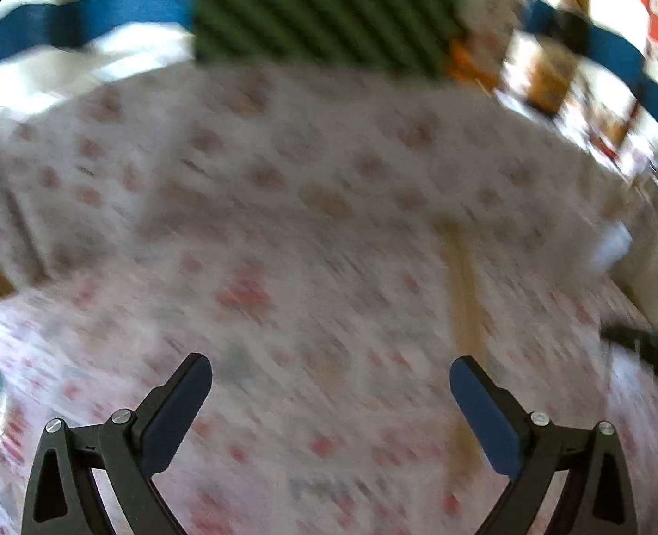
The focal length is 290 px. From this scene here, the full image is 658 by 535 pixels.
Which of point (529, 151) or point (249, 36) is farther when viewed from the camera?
point (529, 151)

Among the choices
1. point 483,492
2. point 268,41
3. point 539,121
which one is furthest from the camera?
point 539,121

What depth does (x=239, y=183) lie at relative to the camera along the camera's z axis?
0.225 m

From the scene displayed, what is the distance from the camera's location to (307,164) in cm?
21.6

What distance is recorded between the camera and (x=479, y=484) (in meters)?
0.113

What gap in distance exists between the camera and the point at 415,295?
21.3 cm

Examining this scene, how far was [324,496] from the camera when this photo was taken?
10.9 centimetres

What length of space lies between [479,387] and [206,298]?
0.174m

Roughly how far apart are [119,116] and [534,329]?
40.6 centimetres

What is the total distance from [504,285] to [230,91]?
0.947 ft

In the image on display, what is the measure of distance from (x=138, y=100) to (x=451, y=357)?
30.8cm

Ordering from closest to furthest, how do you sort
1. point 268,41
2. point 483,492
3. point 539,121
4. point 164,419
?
point 164,419
point 483,492
point 268,41
point 539,121

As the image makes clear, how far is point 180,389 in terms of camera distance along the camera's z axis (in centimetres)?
7.9

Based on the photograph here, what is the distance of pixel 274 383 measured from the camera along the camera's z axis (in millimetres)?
152

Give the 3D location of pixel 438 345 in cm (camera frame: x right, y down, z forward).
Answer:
(7.7, 5.4, 18.3)

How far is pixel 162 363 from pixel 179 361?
0.012m

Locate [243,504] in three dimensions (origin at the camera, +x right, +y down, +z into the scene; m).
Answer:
(-0.042, 0.117, 0.100)

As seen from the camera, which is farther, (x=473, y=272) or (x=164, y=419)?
(x=473, y=272)

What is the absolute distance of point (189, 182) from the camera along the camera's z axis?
216 millimetres

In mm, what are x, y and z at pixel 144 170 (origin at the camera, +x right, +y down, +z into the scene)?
(-160, -85, 198)

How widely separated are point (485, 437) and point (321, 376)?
106mm

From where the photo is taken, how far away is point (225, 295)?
0.626ft
